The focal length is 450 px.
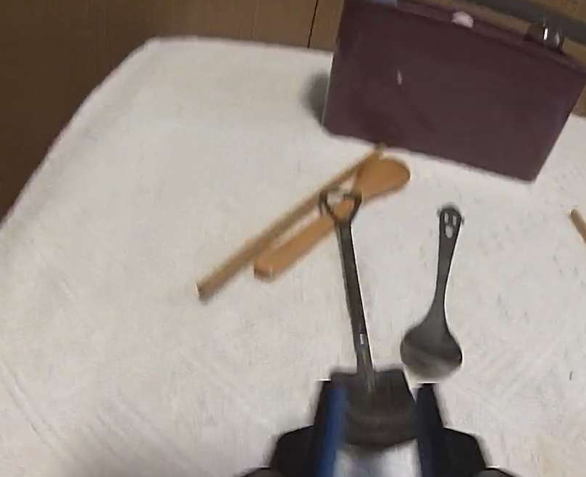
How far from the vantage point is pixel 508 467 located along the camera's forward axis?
0.485ft

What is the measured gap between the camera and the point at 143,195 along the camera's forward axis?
24.8 centimetres

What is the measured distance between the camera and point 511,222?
0.902 feet

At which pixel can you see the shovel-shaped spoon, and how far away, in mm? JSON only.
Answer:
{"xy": [353, 286], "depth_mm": 212}

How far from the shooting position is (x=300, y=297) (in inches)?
8.12

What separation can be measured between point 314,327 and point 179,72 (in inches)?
11.28

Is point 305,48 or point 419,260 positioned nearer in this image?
point 419,260

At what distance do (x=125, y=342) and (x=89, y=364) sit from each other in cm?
1.9

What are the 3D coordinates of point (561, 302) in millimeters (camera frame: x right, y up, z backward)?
(155, -36, -223)

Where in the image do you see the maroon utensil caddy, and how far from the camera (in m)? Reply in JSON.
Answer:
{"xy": [448, 101], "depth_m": 0.288}

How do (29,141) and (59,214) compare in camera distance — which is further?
(29,141)

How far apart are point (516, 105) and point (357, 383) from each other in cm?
23.1

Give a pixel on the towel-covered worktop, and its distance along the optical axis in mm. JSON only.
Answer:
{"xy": [95, 308], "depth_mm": 188}

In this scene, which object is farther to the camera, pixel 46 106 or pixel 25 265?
pixel 46 106

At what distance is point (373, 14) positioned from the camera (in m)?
0.258

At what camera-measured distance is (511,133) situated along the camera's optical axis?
293mm

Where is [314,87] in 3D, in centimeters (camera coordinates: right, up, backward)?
(1.5, 13.7, -38.8)

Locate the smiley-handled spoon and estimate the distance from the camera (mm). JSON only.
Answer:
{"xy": [436, 318], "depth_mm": 204}

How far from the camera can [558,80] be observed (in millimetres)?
260

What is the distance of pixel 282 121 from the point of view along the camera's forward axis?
13.04 inches

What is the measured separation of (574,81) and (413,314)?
212mm
